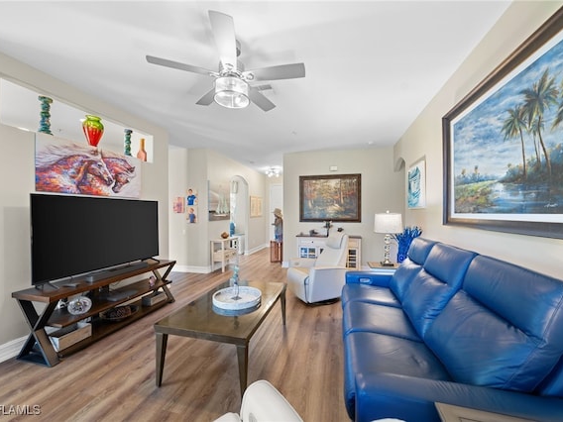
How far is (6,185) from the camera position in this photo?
2219 millimetres

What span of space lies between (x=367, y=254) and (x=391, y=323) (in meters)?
3.55

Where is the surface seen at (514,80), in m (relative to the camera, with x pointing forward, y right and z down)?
(1.41, 1.45, -0.81)

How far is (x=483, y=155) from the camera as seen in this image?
1721 millimetres

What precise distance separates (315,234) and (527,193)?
4.08 meters

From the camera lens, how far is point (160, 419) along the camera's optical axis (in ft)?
5.09

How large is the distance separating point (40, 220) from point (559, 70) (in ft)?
12.5

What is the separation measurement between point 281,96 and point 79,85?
7.42 feet

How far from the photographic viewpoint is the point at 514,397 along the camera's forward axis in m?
0.89

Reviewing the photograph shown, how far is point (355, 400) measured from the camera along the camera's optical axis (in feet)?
3.72

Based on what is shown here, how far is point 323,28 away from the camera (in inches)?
70.1

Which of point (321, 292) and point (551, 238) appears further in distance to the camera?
point (321, 292)

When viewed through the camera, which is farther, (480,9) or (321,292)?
(321,292)

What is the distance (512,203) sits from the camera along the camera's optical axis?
143cm

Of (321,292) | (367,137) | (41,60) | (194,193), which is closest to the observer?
(41,60)

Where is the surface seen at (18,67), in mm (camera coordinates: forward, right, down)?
(2302, -2468, -1348)

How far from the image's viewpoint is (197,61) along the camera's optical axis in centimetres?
222

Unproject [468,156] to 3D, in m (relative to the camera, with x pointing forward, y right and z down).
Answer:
(1.91, 1.57, -0.46)

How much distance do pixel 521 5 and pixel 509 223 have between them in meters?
1.36

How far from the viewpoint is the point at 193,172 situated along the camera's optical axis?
524cm

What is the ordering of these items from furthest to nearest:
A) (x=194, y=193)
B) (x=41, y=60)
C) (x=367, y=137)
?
(x=194, y=193) > (x=367, y=137) > (x=41, y=60)

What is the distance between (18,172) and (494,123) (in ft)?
13.3

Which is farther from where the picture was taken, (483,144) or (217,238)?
(217,238)
